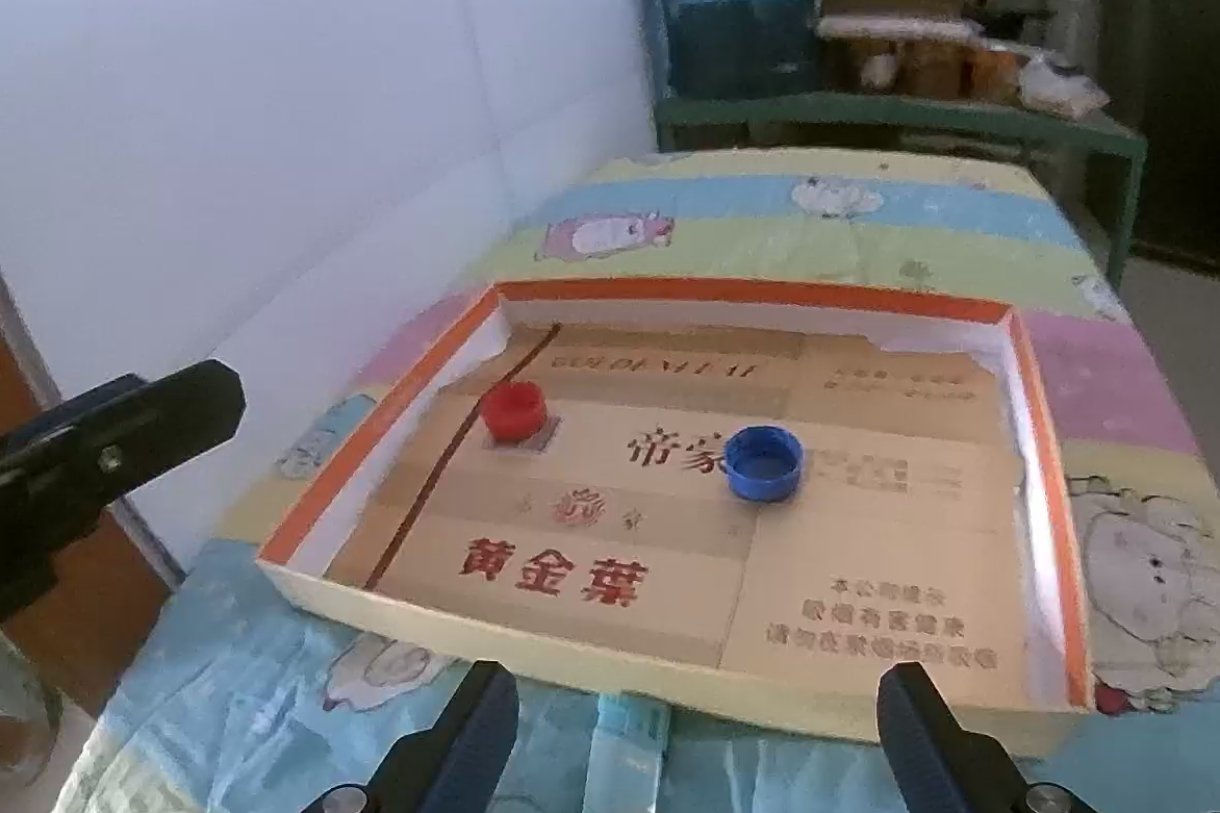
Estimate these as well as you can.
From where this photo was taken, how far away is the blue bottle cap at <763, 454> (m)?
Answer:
0.261 m
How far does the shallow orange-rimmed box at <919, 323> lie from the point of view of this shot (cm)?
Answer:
31.3 cm
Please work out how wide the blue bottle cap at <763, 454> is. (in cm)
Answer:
3.1 cm
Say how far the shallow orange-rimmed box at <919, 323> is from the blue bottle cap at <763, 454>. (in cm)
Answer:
12.7 cm
